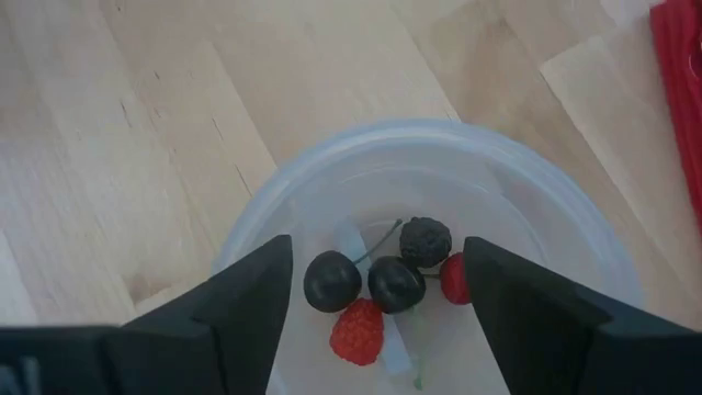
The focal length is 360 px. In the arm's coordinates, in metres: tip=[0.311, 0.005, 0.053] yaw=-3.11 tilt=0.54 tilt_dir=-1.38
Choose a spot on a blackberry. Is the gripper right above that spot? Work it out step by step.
Blackberry: pixel (425, 240)
Where the gripper would land: (385, 256)
Error right in the image ~ 0.016 m
Error up in the image ~ 0.006 m
Image right, in the arm's axes = (cos(yaw), sin(yaw)) = (cos(-3.11), sin(-3.11)) = (-1.000, -0.032)
Image up, in the arm's axes = (-sin(yaw), cos(yaw)) = (0.032, -1.000)
Move = error right * image right + error up * image up = 0.016 * (-1.000, -0.032) + 0.006 * (0.032, -1.000) = (-0.016, -0.007) m
Target = tip + move = (0.311, 0.005) + (-0.016, -0.007) = (0.295, -0.002) m
Distance to move = sqrt((-0.016)**2 + (-0.007)**2) = 0.017 m
Lined up (within 0.02 m)? 0.017 < 0.02, so yes
